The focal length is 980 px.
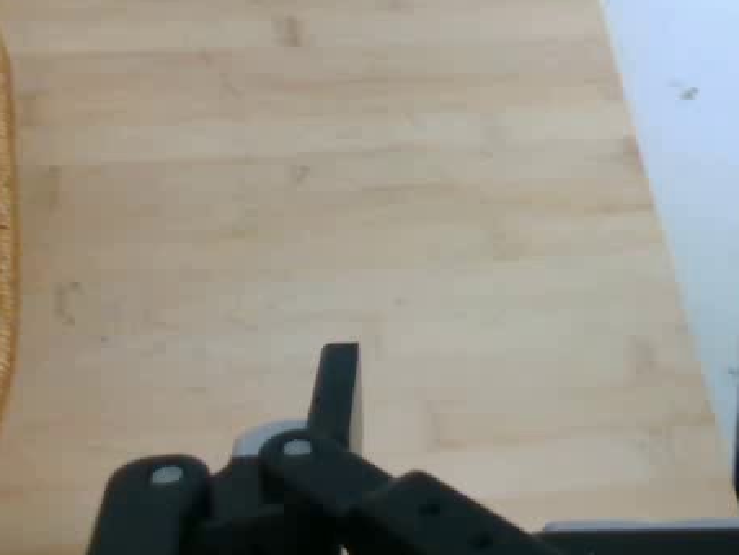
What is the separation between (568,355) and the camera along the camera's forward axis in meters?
0.487

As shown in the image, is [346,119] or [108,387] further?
[346,119]

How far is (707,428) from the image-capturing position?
0.474 metres

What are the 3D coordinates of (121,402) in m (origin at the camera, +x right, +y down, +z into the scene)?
(-0.113, 0.057, 0.461)

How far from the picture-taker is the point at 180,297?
48.5 cm

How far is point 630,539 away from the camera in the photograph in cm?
11.5

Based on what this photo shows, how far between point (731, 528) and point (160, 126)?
1.484ft

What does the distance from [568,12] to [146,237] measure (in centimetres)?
28.3

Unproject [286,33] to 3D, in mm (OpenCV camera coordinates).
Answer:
(-47, -139, 562)

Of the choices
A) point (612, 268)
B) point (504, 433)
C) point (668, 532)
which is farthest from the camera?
point (612, 268)

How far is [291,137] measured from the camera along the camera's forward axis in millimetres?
531

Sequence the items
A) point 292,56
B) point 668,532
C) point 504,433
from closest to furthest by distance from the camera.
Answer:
point 668,532 < point 504,433 < point 292,56

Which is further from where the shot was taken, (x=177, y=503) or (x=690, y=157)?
(x=690, y=157)

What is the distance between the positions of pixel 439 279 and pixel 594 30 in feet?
0.643

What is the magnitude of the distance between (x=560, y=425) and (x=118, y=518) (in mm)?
371

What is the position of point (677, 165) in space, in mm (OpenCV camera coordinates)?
(173, -63, 547)

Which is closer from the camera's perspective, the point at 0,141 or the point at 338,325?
the point at 0,141

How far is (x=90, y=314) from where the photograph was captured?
47.9 centimetres

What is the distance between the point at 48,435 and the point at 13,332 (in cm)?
7.3

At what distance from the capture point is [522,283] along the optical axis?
0.503 meters

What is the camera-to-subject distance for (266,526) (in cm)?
13.1

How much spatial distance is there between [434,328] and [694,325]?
13.6 cm

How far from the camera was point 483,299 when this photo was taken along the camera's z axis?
1.630 ft
